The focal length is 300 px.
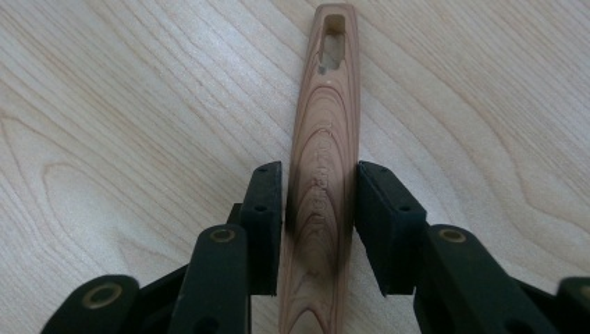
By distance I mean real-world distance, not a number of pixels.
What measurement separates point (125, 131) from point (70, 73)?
3.5 cm

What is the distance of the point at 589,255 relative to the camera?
0.375 ft

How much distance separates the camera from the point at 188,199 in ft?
0.385

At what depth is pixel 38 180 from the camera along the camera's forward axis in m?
0.118

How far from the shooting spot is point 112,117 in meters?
0.121

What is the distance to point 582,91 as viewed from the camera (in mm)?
120

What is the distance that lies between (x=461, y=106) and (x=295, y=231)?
0.085 meters

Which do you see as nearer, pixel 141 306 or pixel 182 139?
pixel 141 306

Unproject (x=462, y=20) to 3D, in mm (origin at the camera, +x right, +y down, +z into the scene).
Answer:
(69, -60, 123)

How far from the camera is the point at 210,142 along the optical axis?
0.392ft

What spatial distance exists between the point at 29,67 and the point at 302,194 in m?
0.126

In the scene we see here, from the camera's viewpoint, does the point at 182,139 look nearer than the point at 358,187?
No

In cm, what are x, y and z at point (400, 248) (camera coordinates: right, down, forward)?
(2.5, 1.9, 7.1)

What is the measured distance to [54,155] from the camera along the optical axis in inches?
4.69

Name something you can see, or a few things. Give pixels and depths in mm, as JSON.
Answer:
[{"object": "wooden utensil handle", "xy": [327, 105], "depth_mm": 91}]

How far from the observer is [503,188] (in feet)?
0.383

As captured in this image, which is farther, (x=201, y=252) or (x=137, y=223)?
(x=137, y=223)

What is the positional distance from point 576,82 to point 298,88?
0.365 ft
